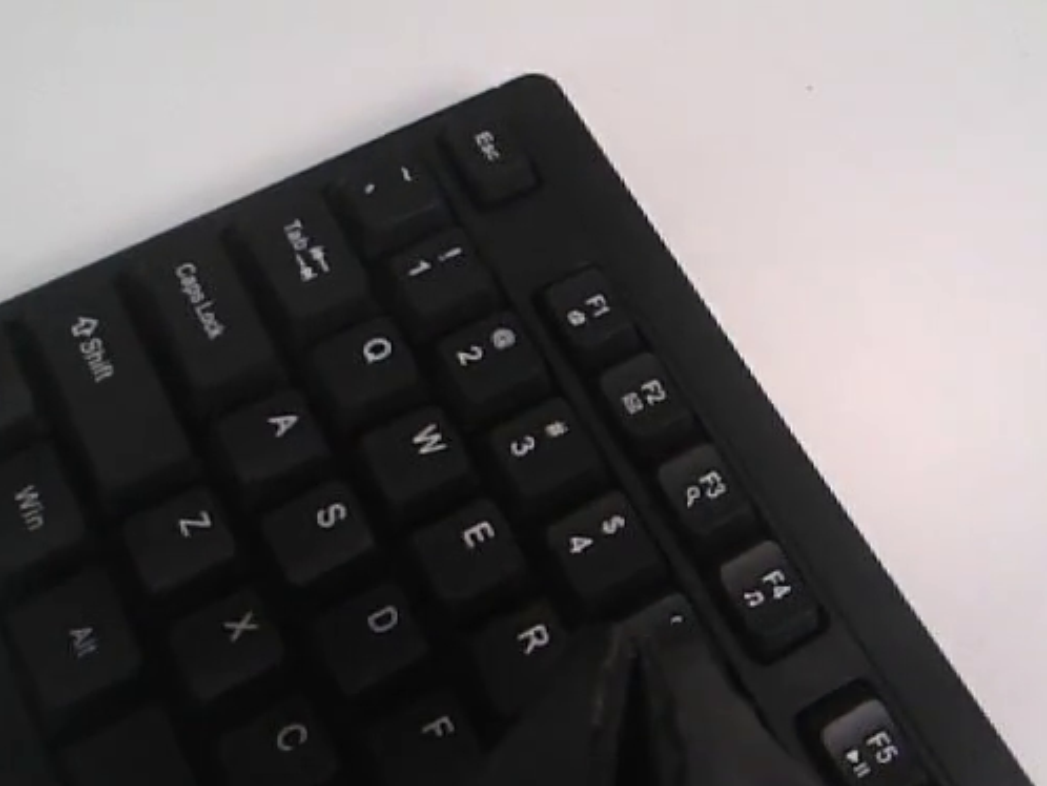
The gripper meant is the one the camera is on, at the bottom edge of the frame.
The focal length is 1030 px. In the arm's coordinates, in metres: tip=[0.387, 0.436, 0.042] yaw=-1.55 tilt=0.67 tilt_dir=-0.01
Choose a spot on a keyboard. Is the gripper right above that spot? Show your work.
Keyboard: at (265, 549)
Going straight down, the gripper lands at: (617, 762)
Error right in the image ≈ -0.055 m
Error up in the image ≈ 0.031 m
Image right, in the arm's axes = (cos(yaw), sin(yaw)) = (cos(-1.55), sin(-1.55)) = (0.021, -1.000)
Image up, in the arm's axes = (-sin(yaw), cos(yaw)) = (1.000, 0.021)
Move = error right · image right + error up · image up = -0.055 · (0.021, -1.000) + 0.031 · (1.000, 0.021) = (0.030, 0.056) m
Goal = tip + move = (0.387, 0.436) + (0.030, 0.056) = (0.417, 0.492) m
Length of the move = √(0.030² + 0.056²) = 0.064 m
Lined up (within 0.02 m)? 0.064 ≥ 0.02, so no
